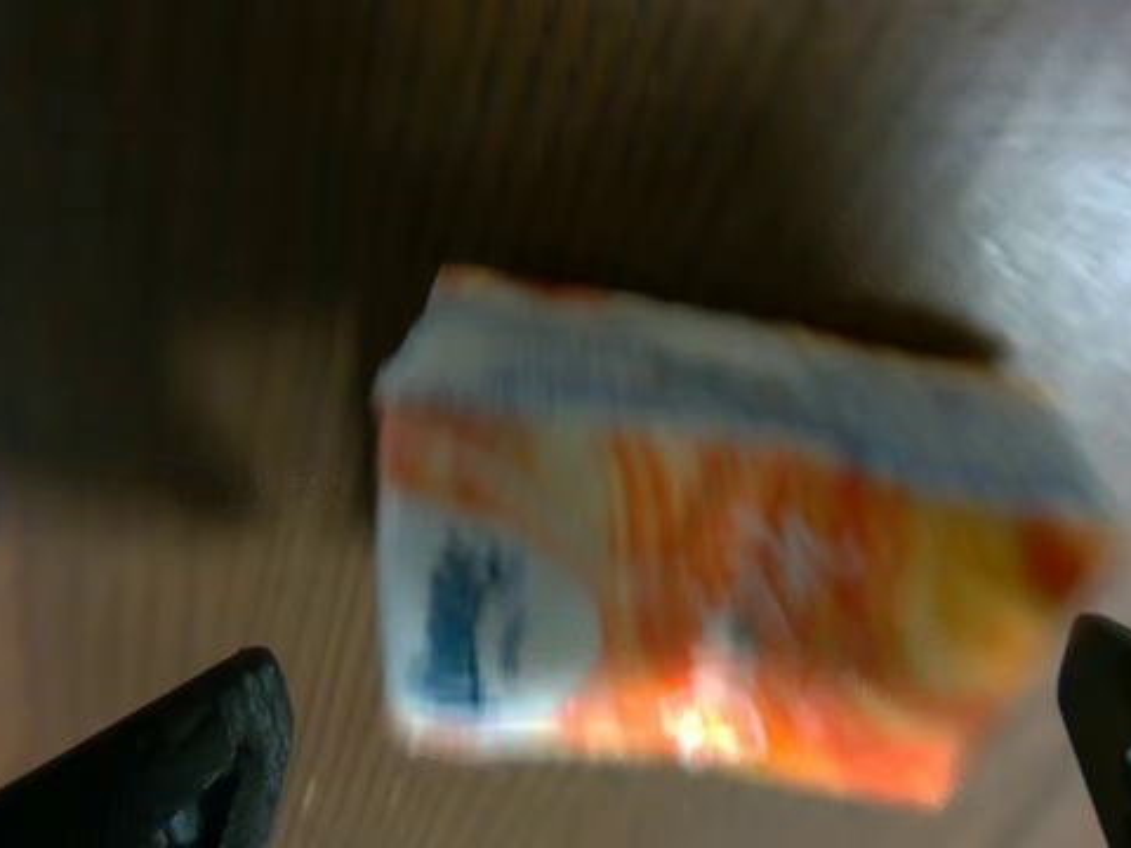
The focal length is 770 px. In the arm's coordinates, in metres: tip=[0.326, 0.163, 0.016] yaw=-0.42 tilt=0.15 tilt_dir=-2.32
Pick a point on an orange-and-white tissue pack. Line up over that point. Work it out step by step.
Orange-and-white tissue pack: at (745, 531)
Going straight down, the gripper lands at: (666, 555)
Offset right in the picture ≈ 0.009 m
Offset up in the picture ≈ 0.027 m
Picture right, in the arm's axes = (cos(yaw), sin(yaw)) = (cos(-0.42), sin(-0.42)) = (0.913, -0.408)
Picture up, in the arm's axes = (-sin(yaw), cos(yaw)) = (0.408, 0.913)
Move = offset right · picture right + offset up · picture up = 0.009 · (0.913, -0.408) + 0.027 · (0.408, 0.913) = (0.019, 0.021) m
Goal = tip + move = (0.326, 0.163) + (0.019, 0.021) = (0.345, 0.184) m
Length of the move = √(0.019² + 0.021²) = 0.028 m
Lined up to begin with (within 0.02 m)? 0.028 ≥ 0.02, so no
